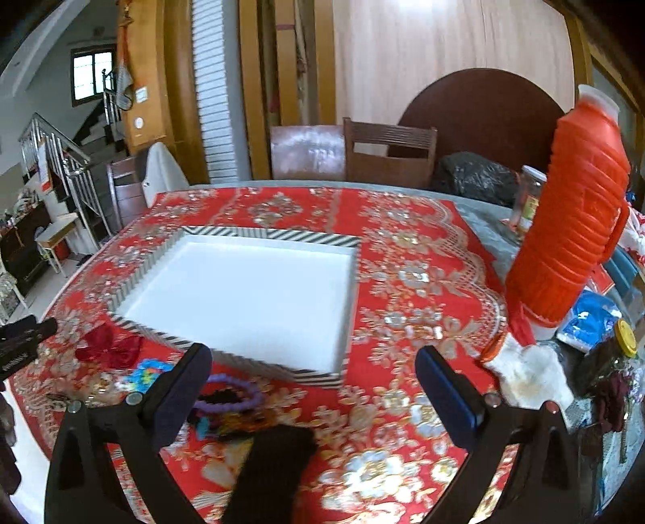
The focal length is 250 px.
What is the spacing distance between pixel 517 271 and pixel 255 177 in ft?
3.977

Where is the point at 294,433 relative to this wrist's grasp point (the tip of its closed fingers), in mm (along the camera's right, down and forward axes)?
(-14, 90, 40)

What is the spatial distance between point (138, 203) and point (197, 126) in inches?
19.86

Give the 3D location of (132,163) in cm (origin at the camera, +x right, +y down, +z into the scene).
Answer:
(-87.1, -54.8, 87.8)

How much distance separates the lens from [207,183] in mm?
1248

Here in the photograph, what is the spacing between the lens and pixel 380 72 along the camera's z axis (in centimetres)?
82.9

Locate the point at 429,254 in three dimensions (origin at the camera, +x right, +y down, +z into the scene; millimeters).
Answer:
(204, -38, 392)

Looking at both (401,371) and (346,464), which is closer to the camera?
(346,464)

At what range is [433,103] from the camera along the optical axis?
825 mm

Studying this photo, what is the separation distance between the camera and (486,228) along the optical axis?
0.480 m

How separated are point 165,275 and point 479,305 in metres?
0.495

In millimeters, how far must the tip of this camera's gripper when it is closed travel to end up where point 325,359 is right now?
132

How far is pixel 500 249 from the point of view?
41.4cm

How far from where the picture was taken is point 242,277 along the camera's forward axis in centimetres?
35.5

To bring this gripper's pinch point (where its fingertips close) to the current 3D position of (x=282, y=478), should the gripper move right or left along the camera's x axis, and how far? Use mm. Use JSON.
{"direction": "left", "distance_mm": 23}

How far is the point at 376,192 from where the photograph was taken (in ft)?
1.924

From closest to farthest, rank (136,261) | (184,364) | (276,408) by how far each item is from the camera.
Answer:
(184,364), (276,408), (136,261)

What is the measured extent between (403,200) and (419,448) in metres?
0.543

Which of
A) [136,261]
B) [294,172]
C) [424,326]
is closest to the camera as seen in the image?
[424,326]

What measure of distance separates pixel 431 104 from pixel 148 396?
1.282 metres

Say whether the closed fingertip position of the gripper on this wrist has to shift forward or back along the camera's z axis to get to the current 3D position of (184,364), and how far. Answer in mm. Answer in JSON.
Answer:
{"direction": "back", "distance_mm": 46}

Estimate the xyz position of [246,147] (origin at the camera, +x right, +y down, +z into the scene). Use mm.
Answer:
(-364, -726, 1227)

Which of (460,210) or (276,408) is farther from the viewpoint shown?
(460,210)

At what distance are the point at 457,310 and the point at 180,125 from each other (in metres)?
1.419

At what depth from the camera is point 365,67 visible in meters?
0.832

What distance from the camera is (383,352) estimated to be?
25.5 cm

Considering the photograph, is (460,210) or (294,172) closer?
(460,210)
